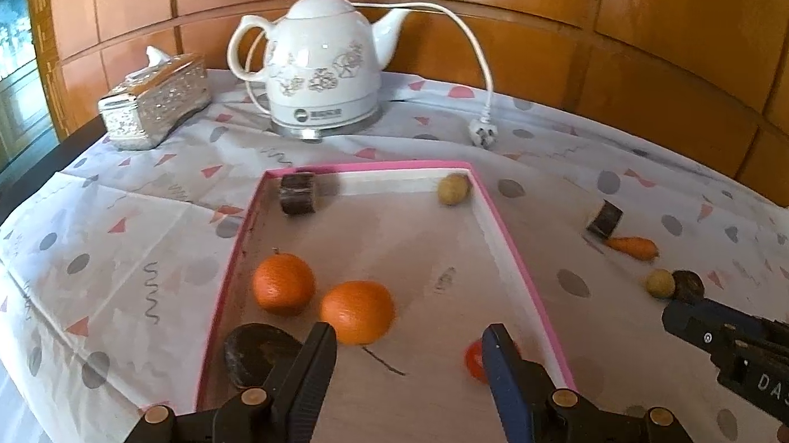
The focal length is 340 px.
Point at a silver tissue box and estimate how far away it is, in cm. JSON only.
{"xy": [154, 104], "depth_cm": 36.6}
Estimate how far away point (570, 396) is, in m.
0.07
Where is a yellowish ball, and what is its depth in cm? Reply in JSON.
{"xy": [454, 189], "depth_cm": 28.9}
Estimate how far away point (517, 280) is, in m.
0.22
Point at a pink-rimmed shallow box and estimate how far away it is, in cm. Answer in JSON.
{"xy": [517, 266], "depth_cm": 21.6}
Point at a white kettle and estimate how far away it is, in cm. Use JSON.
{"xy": [321, 74], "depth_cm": 34.0}
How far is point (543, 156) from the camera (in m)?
0.39
